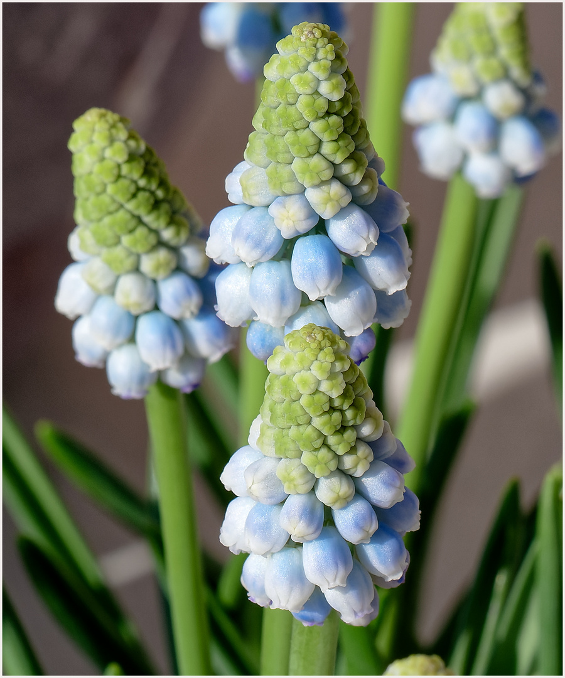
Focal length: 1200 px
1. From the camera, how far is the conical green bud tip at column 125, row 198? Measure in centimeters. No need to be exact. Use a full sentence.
In this image, the depth of the conical green bud tip at column 125, row 198 is roughly 10 centimeters.
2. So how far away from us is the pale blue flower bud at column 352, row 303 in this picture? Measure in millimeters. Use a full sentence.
The range from the camera to the pale blue flower bud at column 352, row 303 is 86 millimeters.
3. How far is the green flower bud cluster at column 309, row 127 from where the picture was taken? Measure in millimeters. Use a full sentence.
The green flower bud cluster at column 309, row 127 lies at roughly 81 millimeters from the camera.
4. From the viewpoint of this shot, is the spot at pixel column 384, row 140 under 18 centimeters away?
yes
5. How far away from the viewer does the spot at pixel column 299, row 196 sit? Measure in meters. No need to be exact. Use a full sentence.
Looking through the camera, the spot at pixel column 299, row 196 is about 0.08 meters away.
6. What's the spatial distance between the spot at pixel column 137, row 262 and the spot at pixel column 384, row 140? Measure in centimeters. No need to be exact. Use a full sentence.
The distance of the spot at pixel column 137, row 262 from the spot at pixel column 384, row 140 is about 4 centimeters.
